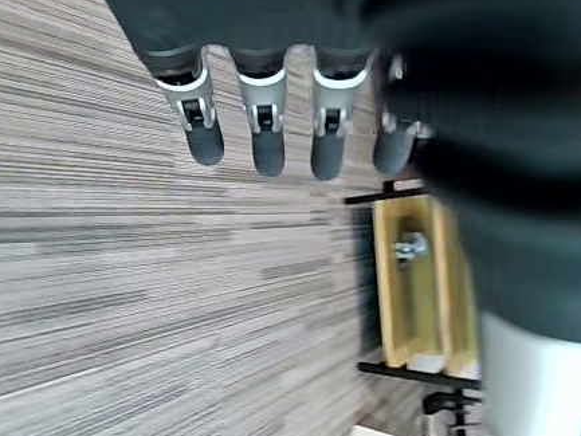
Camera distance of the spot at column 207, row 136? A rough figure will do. approximately 0.16 m
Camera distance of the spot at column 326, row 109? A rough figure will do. approximately 0.14 m
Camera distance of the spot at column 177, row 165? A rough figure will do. approximately 0.78 m
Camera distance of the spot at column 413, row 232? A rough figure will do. approximately 1.27 m
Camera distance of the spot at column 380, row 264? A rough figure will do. approximately 1.20 m
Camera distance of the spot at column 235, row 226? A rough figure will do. approximately 0.88 m
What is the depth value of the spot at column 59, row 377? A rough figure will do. approximately 0.61 m
